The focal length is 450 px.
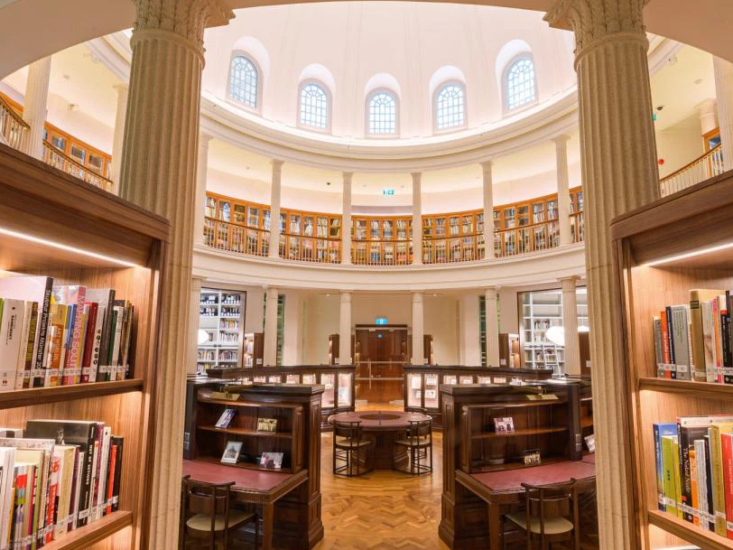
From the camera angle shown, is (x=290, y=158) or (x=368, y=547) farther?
(x=290, y=158)

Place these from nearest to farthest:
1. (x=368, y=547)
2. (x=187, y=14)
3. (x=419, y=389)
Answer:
(x=187, y=14) → (x=368, y=547) → (x=419, y=389)

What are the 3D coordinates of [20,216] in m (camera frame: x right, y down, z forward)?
(-1.04, -0.17, 1.41)

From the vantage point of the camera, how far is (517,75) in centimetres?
1199

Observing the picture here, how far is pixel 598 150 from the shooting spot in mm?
2755

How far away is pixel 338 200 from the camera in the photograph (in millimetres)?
16164

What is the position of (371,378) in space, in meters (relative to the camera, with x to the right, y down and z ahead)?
(0.21, 3.57, 15.18)

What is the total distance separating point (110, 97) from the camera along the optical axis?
10.9m

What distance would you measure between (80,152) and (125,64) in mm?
3553

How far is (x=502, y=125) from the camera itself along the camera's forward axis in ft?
37.6

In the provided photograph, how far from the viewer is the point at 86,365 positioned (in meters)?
1.69

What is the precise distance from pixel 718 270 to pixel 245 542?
4.67 meters

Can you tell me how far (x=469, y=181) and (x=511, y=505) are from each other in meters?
12.2

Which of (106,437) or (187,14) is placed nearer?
(106,437)

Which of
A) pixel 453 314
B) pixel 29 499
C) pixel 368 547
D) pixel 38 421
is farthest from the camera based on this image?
pixel 453 314

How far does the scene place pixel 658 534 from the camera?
1.68 m

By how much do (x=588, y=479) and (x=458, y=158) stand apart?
9.42 m

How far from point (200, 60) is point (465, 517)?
15.1 feet

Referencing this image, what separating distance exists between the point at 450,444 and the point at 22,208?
14.6ft

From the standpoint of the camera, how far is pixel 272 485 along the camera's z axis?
3943mm

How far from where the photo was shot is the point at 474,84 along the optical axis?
41.5 feet

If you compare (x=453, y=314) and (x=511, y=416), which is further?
(x=453, y=314)

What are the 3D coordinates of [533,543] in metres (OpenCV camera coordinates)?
(1.65, 2.63, 4.23)
